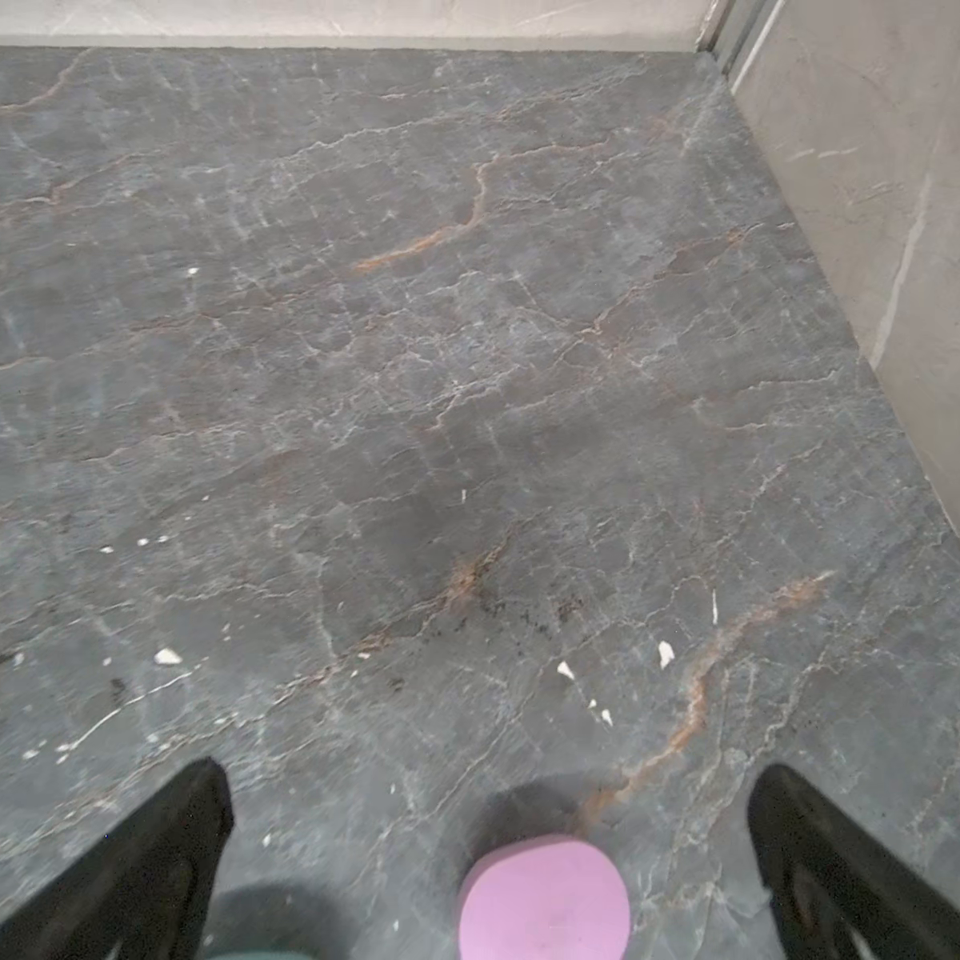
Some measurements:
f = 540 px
> Is the lilac charging case at (544,898) left or right of the gripper, and by how much?
1.9 centimeters right
> Is the lilac charging case at (544,898) beyond where the jaws end up after a 2 centimeters advance along their pointing direction?
yes
> Up or down in the image to point at the lilac charging case at (544,898)?
down
